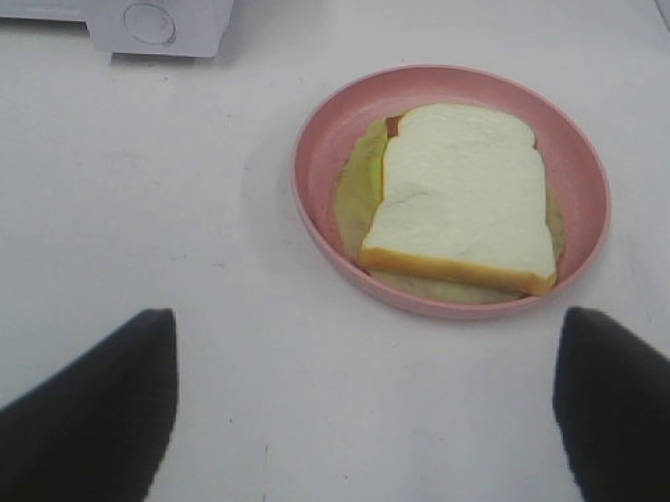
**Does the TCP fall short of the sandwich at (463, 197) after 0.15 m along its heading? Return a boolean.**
True

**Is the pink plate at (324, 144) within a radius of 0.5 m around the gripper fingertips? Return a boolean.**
True

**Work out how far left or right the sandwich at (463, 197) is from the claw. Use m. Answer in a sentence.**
The horizontal offset in the image from the tool tip to the sandwich at (463, 197) is 0.061 m to the right.

